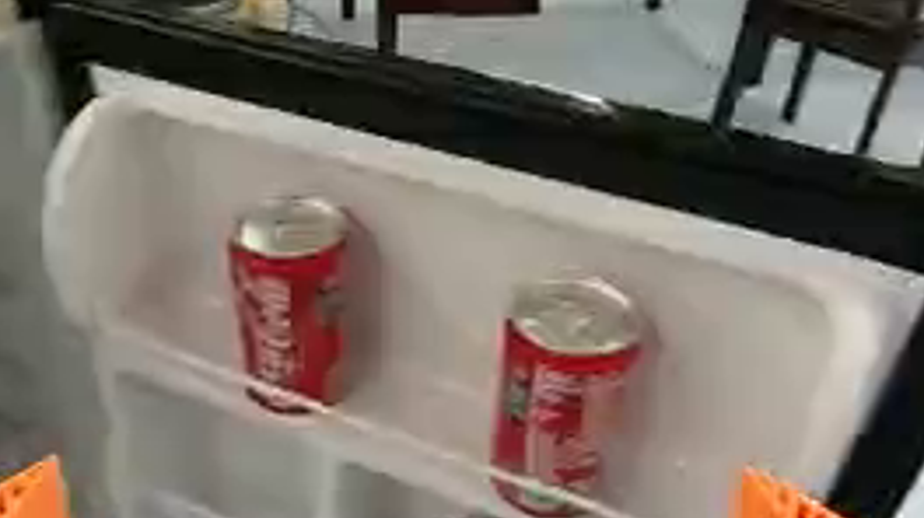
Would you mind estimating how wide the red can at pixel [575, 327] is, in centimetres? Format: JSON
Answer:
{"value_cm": 5.3}
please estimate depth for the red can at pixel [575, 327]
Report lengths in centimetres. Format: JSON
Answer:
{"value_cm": 34.2}
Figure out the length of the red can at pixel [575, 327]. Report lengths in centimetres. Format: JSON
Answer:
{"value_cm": 9.0}
